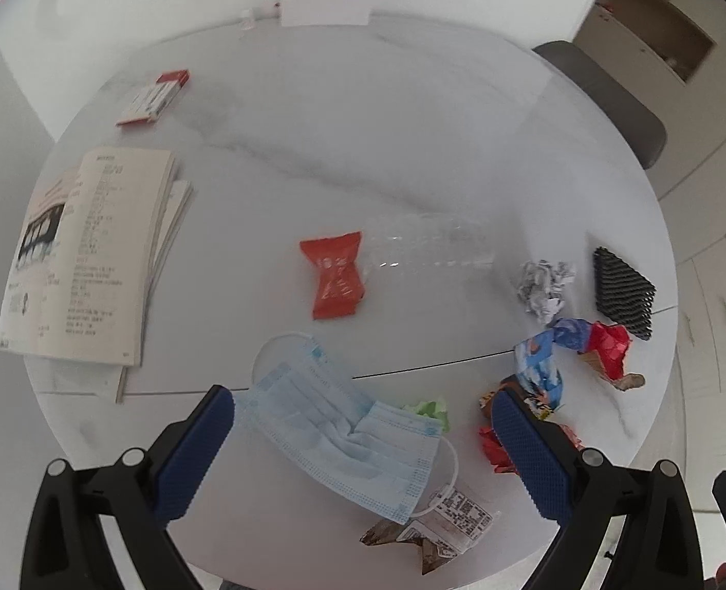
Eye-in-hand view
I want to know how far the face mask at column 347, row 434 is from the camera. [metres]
Approximately 0.245 m.
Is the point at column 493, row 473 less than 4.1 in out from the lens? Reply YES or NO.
NO.
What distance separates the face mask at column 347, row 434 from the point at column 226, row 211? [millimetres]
Approximately 251 mm.
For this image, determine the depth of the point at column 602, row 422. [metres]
Approximately 0.269 m.
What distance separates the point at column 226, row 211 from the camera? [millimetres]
Approximately 306 mm.
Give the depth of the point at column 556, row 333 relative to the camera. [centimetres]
Approximately 29.4 cm.
